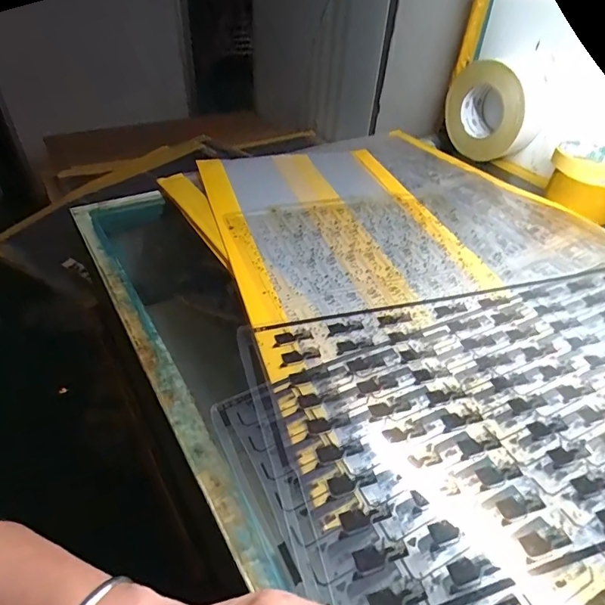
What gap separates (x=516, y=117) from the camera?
2.124ft

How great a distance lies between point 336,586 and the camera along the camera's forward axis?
252 millimetres

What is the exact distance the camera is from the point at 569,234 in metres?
0.558

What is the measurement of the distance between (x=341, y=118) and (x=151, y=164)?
0.522 metres

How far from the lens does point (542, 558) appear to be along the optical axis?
261mm

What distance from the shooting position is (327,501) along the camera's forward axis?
284 mm

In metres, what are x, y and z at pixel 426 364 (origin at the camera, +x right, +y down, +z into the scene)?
(0.104, 0.052, 0.374)

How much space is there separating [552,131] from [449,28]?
35.9 cm

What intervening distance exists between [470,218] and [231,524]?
46.3cm

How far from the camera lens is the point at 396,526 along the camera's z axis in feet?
0.896

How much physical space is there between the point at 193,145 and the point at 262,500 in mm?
1099

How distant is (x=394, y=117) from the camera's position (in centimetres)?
103.1

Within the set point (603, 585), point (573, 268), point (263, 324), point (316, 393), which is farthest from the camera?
point (573, 268)

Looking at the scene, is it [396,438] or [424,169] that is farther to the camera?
[424,169]

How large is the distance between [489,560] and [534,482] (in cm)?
6.8

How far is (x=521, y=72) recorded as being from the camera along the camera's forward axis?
2.204 feet

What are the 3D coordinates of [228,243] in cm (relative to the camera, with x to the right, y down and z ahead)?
(-8.2, -6.6, 49.5)

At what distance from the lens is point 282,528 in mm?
274

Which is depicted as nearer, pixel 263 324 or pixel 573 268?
pixel 263 324

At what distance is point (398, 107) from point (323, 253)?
681mm

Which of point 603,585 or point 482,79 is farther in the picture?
point 482,79

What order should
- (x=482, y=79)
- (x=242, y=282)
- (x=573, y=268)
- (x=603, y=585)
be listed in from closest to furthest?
(x=603, y=585)
(x=242, y=282)
(x=573, y=268)
(x=482, y=79)

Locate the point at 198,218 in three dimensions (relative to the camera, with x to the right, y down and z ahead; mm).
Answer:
(-168, -136, 722)
